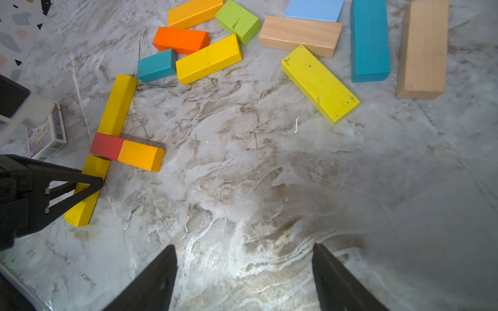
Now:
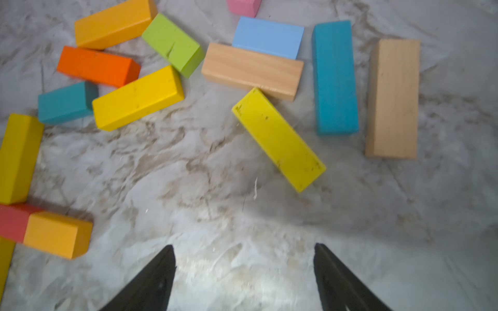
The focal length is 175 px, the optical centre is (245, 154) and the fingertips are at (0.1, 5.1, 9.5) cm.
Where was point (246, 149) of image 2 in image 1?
[290, 95]
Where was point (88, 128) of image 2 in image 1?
[168, 84]
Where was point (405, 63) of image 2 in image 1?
[435, 17]
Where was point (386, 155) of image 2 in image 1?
[416, 90]
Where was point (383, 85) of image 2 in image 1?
[413, 36]
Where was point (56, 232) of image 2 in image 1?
[142, 150]
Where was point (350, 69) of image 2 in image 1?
[384, 26]
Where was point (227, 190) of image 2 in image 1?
[272, 126]
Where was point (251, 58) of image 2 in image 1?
[299, 24]
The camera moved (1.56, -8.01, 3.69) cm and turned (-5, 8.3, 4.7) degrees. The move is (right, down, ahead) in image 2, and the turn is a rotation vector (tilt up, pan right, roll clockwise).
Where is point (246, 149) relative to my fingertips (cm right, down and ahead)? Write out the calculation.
In image 1: (290, 95)
Lens distortion: small
With the camera's turn undone = (290, 95) rotated by (5, -8.3, -4.7) degrees = (259, 77)
Disparity in y = 77 - 149 = -72 px
Pixels from centre = 77 - 154 = -77 px
Depth = (focal length × move down - pixels from centre × move ahead) / disparity = (175 × (-8.01) - (-77) × 3.69) / (-72) = (-1401.75 - (-284.13)) / (-72) = -1117.62 / (-72) = 15.5 cm
Right of the camera = (x - centre x) × depth / focal length = (246 - 245) × 15.5 / 175 = 0.1 cm
Down from the camera = (y - centre y) × depth / focal length = (149 - 154) × 15.5 / 175 = -0.4 cm
Offset = (right, down, depth) - fingertips = (0.1, -0.4, 15.5) - (0.1, 5.1, 9.5) = (0.0, -5.5, 6.0) cm
Between the fingers? no
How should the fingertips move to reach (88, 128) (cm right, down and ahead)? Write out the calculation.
In image 1: (168, 84)
Lens distortion: small, but non-square pixels can throw off triangulation
Estimated depth ≈ 19.3 cm
Right of the camera ≈ -17.4 cm
Down from the camera ≈ -2.7 cm
Offset = (right, down, depth) - fingertips = (-17.4, -2.7, 19.3) - (0.1, 5.1, 9.5) = (-17.5, -7.8, 9.8) cm
Between the fingers? no
